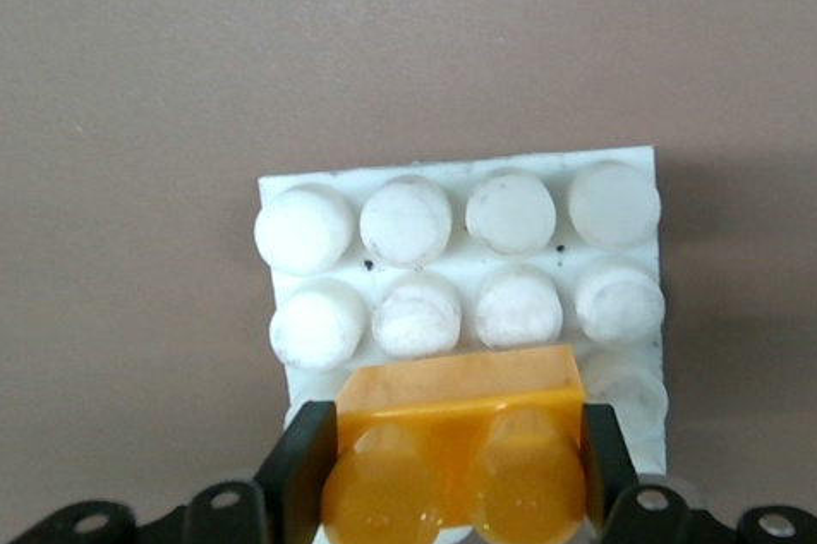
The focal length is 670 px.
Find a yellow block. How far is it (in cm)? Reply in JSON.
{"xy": [450, 441], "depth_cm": 15.5}
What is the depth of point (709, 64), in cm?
21.5
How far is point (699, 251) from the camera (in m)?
0.224
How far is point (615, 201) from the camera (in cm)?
20.2
